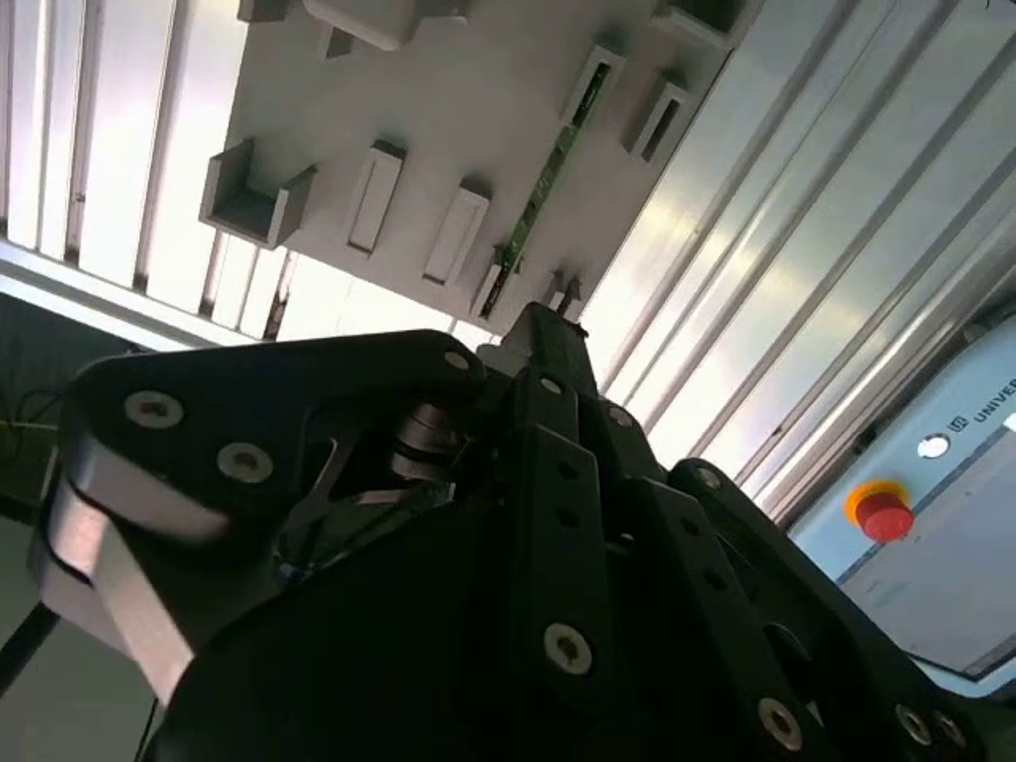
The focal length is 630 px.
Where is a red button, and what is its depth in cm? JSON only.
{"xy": [883, 515], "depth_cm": 36.7}
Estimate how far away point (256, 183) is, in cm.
32.8
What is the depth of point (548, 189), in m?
0.320
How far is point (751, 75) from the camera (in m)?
0.297
